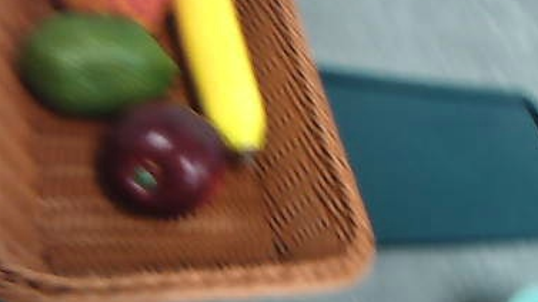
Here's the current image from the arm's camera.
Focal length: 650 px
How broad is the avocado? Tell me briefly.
The span of the avocado from edge to edge is 56 millimetres.
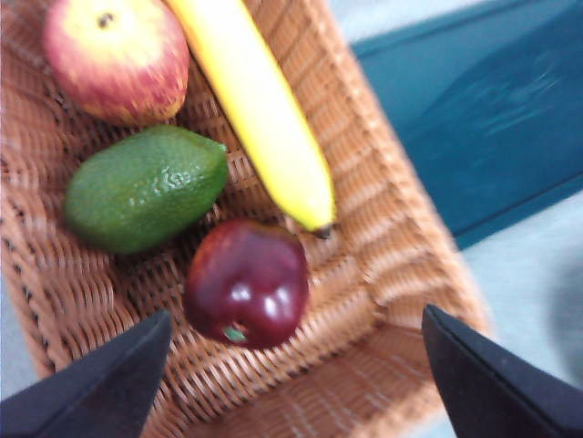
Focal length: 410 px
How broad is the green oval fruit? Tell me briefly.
The span of the green oval fruit from edge to edge is 53 millimetres.
